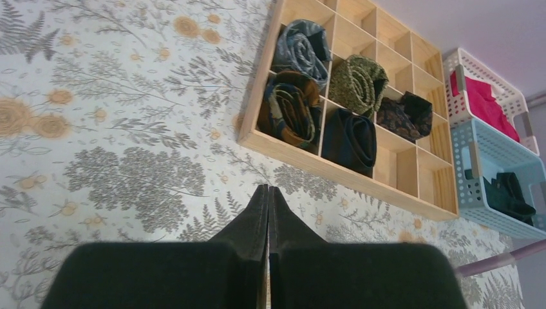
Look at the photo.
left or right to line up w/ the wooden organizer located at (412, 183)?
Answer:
For the wooden organizer located at (412, 183), it's right.
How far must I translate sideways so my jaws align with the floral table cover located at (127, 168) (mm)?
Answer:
175 millimetres left.
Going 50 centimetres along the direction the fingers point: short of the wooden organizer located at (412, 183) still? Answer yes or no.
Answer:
No
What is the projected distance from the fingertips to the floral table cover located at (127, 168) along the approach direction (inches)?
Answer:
Approximately 4.8 inches.
